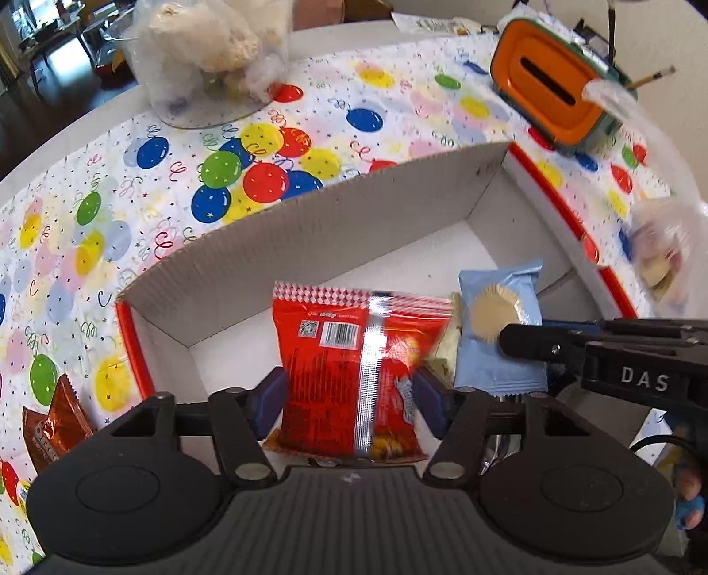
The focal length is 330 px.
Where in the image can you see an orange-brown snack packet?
(53,420)

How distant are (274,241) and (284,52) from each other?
11.41 inches

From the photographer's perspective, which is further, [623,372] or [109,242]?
[109,242]

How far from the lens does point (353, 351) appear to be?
153 mm

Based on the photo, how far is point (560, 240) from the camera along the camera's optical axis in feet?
0.670

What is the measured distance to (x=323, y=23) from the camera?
55.0 centimetres

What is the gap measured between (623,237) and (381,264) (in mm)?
346

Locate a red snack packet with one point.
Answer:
(354, 372)

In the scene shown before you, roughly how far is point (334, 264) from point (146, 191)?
0.224m

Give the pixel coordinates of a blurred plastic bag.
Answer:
(659, 248)

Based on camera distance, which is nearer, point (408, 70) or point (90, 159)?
point (90, 159)

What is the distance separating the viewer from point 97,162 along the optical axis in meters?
0.302

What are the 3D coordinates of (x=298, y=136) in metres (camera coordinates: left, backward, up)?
(0.056, -0.329, 0.173)

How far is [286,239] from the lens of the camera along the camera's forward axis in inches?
7.53

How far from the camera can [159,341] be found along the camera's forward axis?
0.178 metres

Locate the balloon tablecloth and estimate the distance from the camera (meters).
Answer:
(133, 186), 0.291 meters

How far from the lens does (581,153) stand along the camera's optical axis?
36.3 centimetres

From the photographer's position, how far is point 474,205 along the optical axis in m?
0.282

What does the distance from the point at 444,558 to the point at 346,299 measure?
141 millimetres

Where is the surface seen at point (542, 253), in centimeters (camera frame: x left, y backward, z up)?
(-15.1, -22.9, 3.3)

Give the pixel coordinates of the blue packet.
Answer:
(500, 327)

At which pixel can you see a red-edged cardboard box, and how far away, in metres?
(319, 221), 0.194 metres

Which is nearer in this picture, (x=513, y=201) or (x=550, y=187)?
(x=550, y=187)
